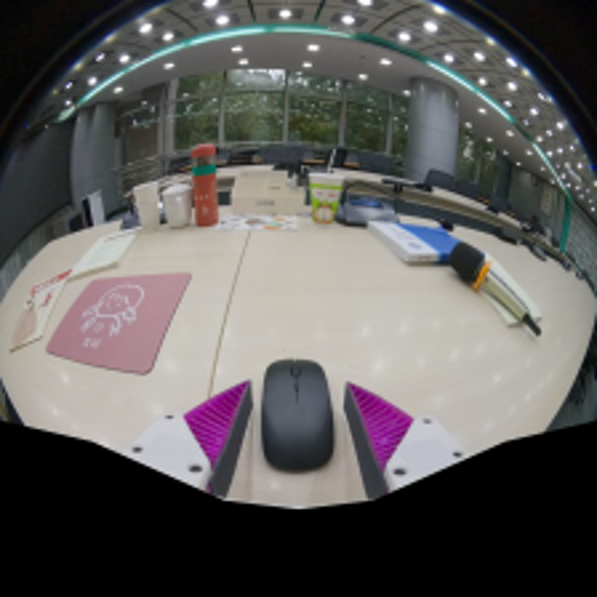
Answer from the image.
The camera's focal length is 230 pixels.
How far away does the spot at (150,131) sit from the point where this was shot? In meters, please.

about 3.200 meters

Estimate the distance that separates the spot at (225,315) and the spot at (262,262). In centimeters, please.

about 14.9 centimeters

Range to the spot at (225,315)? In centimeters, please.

about 29.4 centimeters

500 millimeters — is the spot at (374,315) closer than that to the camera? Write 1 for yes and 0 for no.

1

